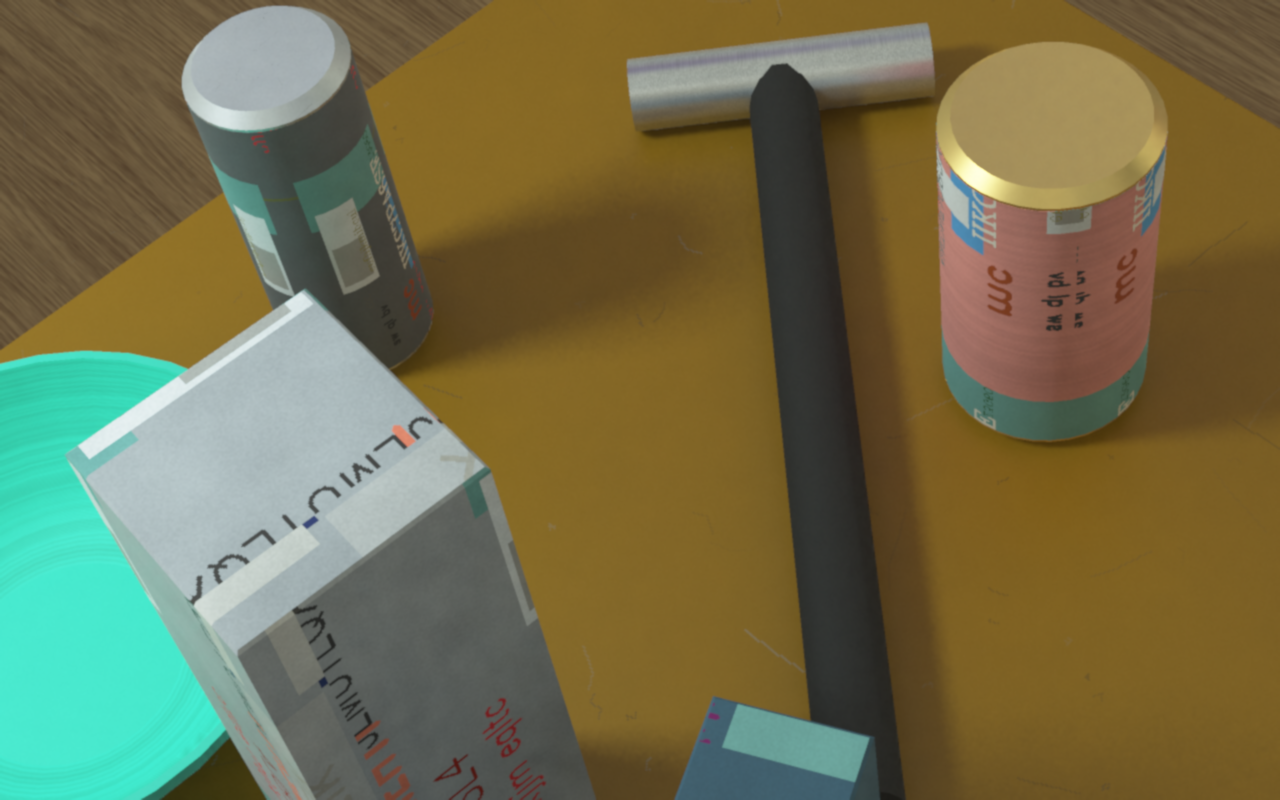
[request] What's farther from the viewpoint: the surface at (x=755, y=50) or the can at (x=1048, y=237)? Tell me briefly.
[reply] I think the surface at (x=755, y=50).
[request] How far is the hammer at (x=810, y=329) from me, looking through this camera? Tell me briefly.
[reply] I'd estimate 0.724m.
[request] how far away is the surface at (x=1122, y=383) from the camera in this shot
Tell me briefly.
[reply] Looks like 0.700m.
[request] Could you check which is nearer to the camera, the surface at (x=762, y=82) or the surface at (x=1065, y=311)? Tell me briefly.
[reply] Pretty sure it's the surface at (x=1065, y=311).
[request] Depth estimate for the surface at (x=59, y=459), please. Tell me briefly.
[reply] Depth: 0.736m.
